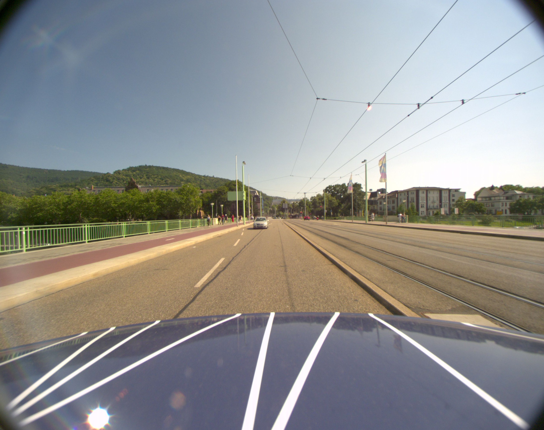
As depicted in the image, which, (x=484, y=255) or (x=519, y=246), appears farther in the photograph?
(x=519, y=246)

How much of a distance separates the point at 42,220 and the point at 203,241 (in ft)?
352

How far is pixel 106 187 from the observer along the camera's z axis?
243 ft

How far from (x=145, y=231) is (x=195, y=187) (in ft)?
207

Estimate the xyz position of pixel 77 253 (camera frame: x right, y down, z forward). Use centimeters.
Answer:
(-845, 155, 825)

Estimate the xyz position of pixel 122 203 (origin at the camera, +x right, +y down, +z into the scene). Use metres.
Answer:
(-54.15, -4.99, 68.62)

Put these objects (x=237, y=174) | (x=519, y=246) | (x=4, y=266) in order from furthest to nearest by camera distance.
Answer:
(x=237, y=174), (x=519, y=246), (x=4, y=266)

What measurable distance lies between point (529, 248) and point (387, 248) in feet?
23.0

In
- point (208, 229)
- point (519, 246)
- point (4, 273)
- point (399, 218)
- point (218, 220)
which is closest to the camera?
point (4, 273)

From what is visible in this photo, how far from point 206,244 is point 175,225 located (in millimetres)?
9337

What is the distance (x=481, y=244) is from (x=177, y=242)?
1691 cm

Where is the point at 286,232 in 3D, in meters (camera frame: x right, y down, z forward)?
(1.24, 1.47, 17.76)

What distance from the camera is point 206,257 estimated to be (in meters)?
7.98

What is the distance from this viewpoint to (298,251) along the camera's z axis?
875 cm

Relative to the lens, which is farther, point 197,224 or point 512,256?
point 197,224

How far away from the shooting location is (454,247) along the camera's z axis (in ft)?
27.7

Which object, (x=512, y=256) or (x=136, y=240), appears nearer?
(x=512, y=256)

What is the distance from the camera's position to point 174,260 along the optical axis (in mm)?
7758

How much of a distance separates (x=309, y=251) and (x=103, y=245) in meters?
10.9

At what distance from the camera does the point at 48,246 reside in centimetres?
848

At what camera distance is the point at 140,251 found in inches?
337

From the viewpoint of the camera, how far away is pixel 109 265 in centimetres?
623

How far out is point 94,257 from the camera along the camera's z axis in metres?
7.51
